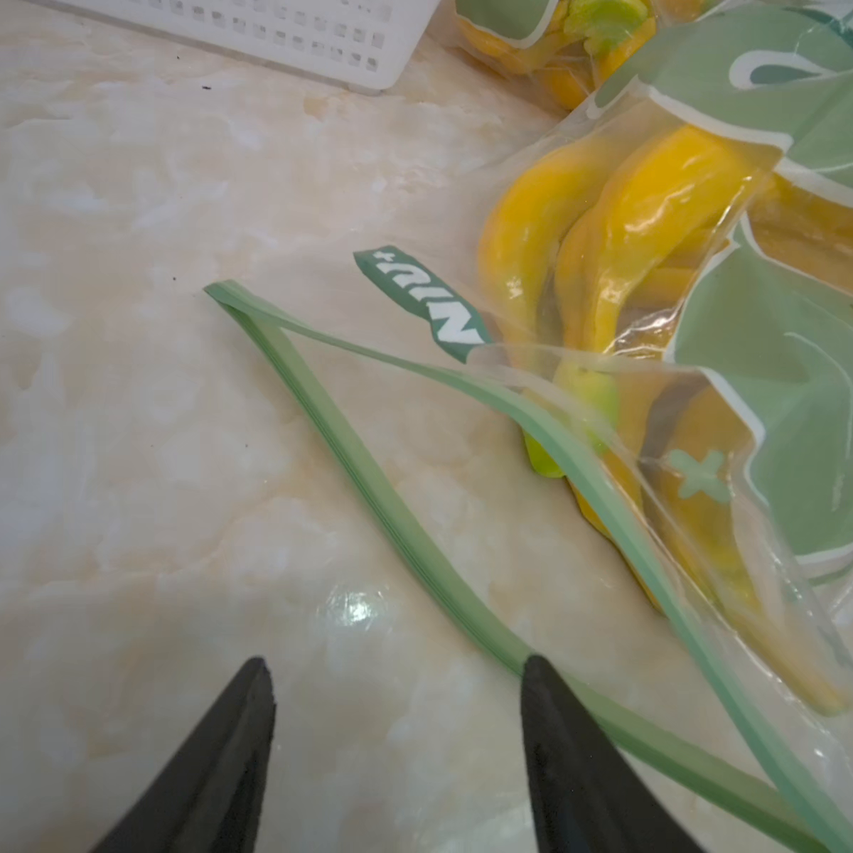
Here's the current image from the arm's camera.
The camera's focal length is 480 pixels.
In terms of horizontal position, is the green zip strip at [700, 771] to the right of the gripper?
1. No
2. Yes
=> 2
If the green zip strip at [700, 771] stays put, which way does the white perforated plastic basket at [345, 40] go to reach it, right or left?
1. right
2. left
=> 1
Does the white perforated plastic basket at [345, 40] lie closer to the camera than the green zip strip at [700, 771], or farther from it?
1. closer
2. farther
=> 2
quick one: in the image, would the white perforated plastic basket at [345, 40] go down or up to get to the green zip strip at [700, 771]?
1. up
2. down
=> 2
